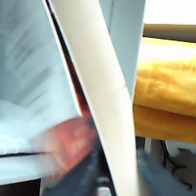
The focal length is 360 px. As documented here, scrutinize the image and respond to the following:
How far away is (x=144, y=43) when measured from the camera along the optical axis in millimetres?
576

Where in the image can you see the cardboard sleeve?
(75, 7)

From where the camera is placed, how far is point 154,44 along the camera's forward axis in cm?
56.5

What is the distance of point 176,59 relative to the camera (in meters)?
0.528

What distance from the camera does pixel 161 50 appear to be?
54.7 cm

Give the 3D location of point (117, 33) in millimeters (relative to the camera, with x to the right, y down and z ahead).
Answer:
(16, -53, 295)

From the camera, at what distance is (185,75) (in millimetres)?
516

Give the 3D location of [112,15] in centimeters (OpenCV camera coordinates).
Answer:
(1.2, -6.8, 29.3)

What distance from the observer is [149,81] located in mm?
543

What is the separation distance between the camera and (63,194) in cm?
10.3

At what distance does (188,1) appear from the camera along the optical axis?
60.3cm

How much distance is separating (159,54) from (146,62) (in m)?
0.023
